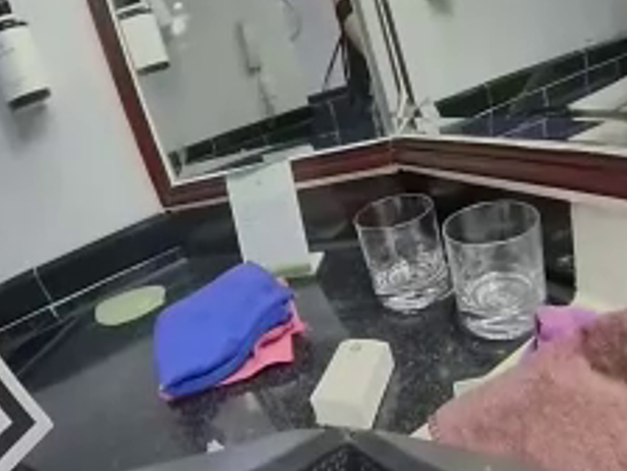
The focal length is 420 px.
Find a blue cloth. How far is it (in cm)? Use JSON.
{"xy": [211, 332], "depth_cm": 40.8}
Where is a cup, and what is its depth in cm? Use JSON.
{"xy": [482, 262], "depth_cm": 30.9}
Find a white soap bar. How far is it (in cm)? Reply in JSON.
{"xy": [354, 385], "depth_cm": 28.8}
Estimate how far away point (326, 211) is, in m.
0.564
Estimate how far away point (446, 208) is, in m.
0.447
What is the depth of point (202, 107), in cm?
167.4
